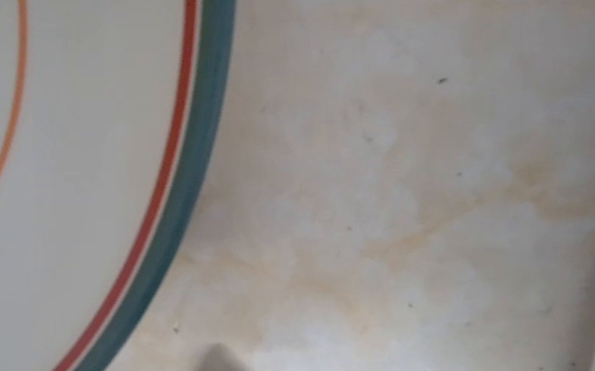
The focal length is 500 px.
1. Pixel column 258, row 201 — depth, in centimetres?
about 10.9 centimetres
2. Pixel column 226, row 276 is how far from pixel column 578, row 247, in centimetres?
about 7.6 centimetres
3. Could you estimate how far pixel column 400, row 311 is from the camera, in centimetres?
about 12.2 centimetres
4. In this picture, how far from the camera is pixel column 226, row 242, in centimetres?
about 10.9 centimetres
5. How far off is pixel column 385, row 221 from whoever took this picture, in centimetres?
about 11.6 centimetres
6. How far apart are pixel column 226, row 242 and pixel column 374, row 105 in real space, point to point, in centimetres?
about 4.0 centimetres
